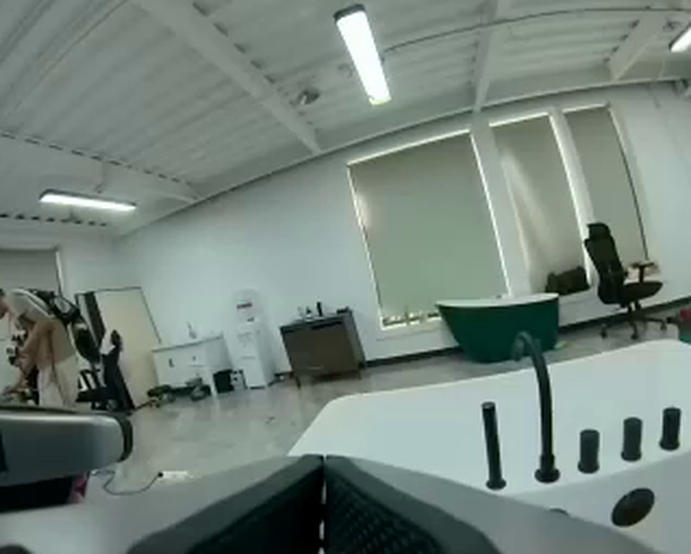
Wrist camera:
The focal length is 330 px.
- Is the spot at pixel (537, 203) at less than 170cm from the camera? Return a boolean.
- False
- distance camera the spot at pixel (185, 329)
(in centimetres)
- 530cm
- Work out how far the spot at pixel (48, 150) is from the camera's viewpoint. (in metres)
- 2.61m
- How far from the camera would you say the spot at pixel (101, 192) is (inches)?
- 155in
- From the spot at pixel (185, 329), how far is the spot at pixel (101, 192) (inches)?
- 105in
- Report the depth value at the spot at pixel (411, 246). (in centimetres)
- 463cm
